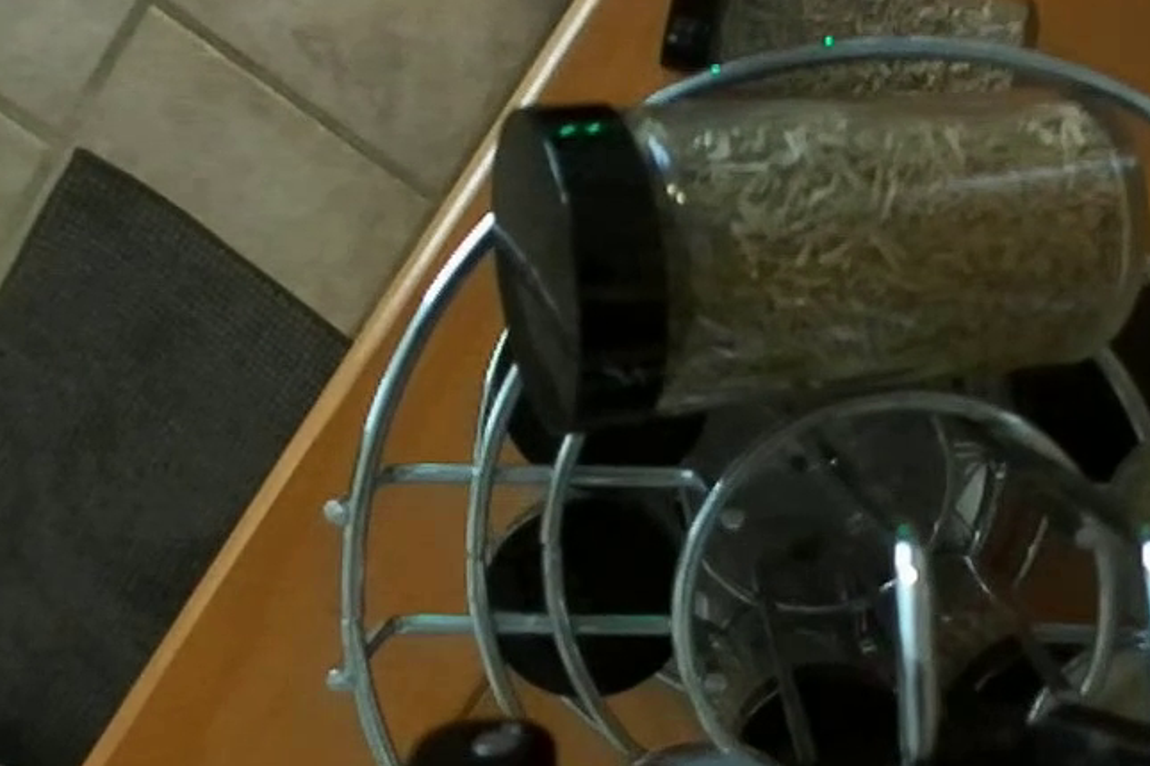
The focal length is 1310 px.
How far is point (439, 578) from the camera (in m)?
0.386
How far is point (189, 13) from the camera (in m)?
1.165
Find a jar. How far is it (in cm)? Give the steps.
Pixel: (776, 246)
Opposite edges: (814, 100), (827, 386)
Span in the image = √((827 - 814)² + (386 - 100)²) = 286 px
Real span ≈ 4.1 cm
Distance from the camera = focal length · real span / span in the image = 1310 · 4.1 / 286 = 18.8 cm
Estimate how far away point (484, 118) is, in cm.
119.1
